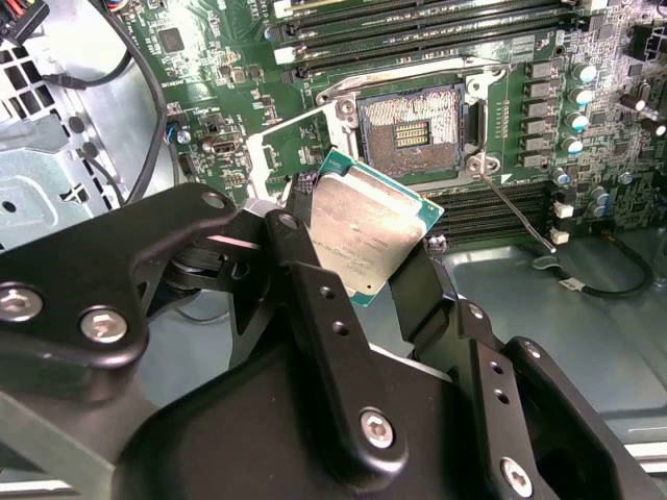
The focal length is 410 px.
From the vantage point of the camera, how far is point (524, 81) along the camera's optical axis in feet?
0.734

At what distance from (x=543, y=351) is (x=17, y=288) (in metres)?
0.119

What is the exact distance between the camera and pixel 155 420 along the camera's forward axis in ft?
0.199

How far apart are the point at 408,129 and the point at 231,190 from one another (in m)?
0.117

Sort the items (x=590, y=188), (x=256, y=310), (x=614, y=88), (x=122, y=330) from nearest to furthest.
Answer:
(x=122, y=330) → (x=256, y=310) → (x=614, y=88) → (x=590, y=188)

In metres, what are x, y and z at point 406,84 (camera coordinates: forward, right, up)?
(0.225, 0.041, 0.088)

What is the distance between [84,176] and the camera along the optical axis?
7.26 inches

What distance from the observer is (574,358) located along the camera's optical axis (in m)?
0.213

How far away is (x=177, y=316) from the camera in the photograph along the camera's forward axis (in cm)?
29.0

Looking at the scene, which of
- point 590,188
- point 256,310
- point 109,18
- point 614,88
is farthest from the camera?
point 590,188

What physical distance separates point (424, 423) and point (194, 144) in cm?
22.1

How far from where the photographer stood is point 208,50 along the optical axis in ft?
0.721

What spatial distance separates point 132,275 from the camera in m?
0.075

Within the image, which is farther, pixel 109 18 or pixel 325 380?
pixel 109 18

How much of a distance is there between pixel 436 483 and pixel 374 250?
94mm

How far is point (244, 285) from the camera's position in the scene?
0.378 ft

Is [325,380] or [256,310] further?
[256,310]

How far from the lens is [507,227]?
0.278 metres

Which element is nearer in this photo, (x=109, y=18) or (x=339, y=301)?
(x=339, y=301)

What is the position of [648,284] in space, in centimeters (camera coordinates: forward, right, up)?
(23.5, 18.3, -2.2)

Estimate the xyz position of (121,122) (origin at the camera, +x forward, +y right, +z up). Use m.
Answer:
(0.255, -0.131, 0.077)

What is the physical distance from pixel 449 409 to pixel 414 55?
0.188 meters

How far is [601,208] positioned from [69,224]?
301 mm
